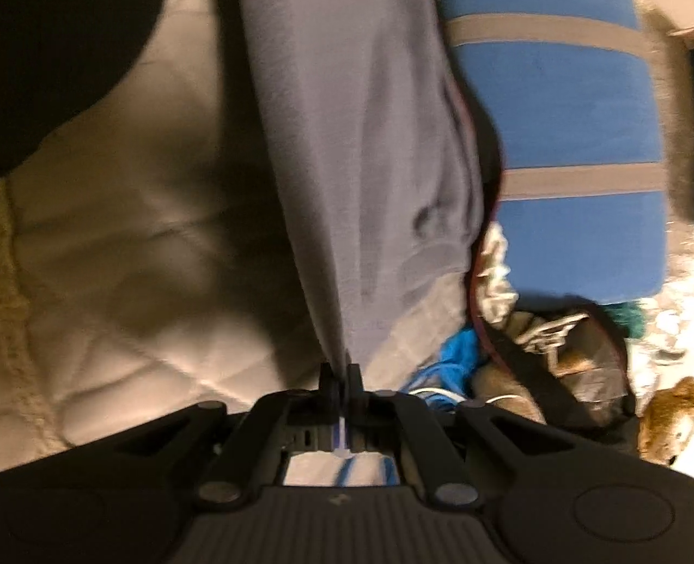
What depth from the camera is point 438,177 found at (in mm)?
322

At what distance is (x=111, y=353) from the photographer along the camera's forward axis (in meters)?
0.11

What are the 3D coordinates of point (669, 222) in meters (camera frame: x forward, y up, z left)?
(0.546, 0.104, -0.579)

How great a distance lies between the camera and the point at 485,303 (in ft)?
1.64

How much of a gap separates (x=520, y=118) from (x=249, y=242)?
45.6cm

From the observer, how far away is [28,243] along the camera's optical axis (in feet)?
0.30

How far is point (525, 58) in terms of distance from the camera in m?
0.44

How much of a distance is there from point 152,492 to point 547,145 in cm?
55.4

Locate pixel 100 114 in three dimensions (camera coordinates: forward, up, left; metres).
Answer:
(0.098, 0.050, 0.074)

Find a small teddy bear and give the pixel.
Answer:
[671,417]

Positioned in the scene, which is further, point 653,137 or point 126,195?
point 653,137

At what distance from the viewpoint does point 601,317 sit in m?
0.50

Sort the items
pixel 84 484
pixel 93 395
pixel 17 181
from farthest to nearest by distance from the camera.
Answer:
pixel 93 395 → pixel 17 181 → pixel 84 484

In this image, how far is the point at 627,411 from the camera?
0.47 m

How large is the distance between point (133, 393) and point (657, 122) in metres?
0.70

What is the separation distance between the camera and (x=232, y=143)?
141 mm

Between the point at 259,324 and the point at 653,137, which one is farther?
the point at 653,137

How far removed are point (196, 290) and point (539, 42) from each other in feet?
1.76

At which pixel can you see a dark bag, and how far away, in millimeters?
(549, 389), 456 millimeters
